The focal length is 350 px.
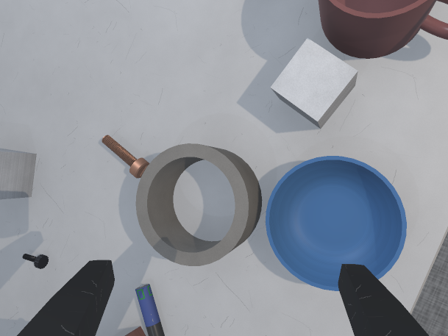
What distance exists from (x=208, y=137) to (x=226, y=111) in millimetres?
29

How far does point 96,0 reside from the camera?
36.6 centimetres

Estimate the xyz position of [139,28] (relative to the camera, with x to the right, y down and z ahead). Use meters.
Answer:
(-0.084, -0.140, 0.349)

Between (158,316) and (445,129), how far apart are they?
29.5 cm

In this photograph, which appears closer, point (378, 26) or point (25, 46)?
point (378, 26)

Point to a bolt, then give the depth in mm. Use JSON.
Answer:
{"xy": [127, 156], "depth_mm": 336}

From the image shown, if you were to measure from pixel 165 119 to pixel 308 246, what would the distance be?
17.6 cm

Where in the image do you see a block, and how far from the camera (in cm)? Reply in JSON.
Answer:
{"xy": [11, 174], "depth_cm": 36.2}

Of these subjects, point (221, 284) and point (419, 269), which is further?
point (221, 284)

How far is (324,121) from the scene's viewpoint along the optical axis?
27.9 centimetres

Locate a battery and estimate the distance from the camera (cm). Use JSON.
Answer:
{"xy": [149, 312], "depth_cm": 32.7}

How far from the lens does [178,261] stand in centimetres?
28.0

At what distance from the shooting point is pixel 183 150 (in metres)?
0.280

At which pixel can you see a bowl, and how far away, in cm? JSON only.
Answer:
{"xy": [335, 220], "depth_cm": 28.5}

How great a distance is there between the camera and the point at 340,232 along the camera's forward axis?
28.4 centimetres

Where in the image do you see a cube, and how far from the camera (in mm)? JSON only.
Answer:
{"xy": [315, 82], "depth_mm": 252}

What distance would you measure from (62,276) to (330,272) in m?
0.278

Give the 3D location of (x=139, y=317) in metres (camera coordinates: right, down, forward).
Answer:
(-0.083, 0.147, 0.345)

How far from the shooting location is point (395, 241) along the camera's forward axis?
25.4 cm

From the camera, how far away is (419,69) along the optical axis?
271 mm

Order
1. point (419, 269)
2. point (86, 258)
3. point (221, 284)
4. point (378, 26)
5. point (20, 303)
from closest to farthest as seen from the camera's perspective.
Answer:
point (378, 26) → point (419, 269) → point (221, 284) → point (86, 258) → point (20, 303)

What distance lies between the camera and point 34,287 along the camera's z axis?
386 millimetres
